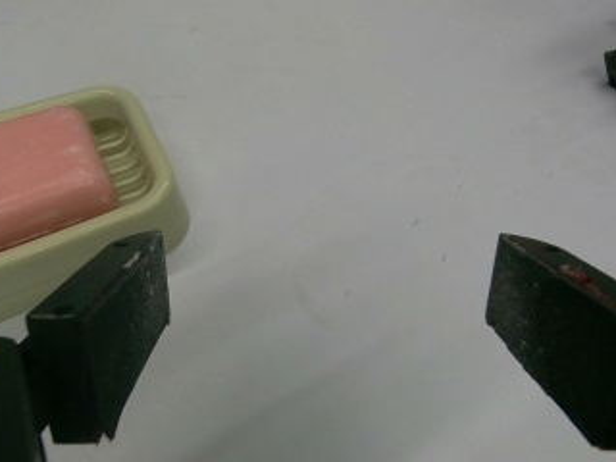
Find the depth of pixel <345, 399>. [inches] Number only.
6.4
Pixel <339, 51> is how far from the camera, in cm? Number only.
28.0
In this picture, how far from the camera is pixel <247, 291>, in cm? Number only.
18.2
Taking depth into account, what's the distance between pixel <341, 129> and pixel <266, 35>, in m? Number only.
0.099
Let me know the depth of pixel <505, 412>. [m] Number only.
0.165
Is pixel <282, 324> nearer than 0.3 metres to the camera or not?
Yes
